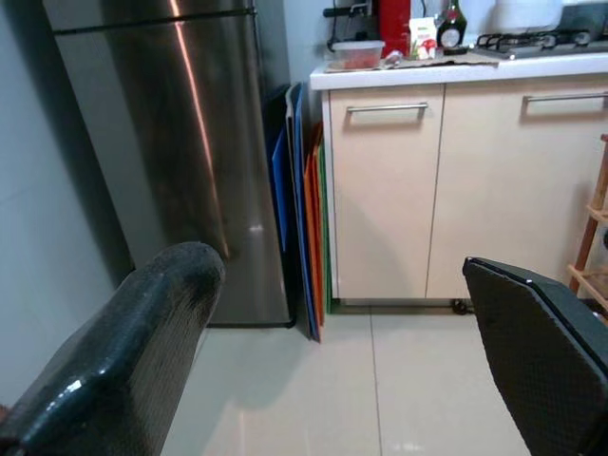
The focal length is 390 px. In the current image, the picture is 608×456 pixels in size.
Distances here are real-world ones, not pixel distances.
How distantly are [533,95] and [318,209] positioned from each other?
0.567 m

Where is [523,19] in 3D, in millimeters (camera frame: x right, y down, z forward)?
(581, -561, 1038)

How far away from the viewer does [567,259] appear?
104.5 cm

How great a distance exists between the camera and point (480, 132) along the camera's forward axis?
920 millimetres

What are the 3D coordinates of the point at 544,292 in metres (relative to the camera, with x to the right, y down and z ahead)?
(0.046, 0.012, 0.074)

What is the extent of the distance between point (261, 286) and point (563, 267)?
837 millimetres

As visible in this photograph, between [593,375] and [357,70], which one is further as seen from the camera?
[357,70]

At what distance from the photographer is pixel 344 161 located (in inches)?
38.98

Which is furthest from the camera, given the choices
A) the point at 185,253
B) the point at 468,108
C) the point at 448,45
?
the point at 448,45

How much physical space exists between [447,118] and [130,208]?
0.840 meters

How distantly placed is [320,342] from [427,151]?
61.9 centimetres

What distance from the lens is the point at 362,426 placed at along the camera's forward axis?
0.908 meters

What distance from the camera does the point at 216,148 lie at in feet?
3.063

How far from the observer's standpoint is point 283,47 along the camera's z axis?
114.6 cm

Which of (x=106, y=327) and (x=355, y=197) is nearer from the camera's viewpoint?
(x=106, y=327)

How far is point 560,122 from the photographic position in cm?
88.9

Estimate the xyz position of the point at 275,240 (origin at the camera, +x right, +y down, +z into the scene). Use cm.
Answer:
(-8.5, 3.5, 103.2)

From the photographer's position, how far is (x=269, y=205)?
0.986 meters

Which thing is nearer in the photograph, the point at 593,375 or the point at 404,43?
the point at 593,375

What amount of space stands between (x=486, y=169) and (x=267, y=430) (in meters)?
0.827

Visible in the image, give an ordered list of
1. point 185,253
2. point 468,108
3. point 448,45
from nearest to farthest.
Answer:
point 185,253, point 468,108, point 448,45

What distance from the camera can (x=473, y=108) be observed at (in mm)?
898

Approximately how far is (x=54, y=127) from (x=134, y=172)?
319 mm
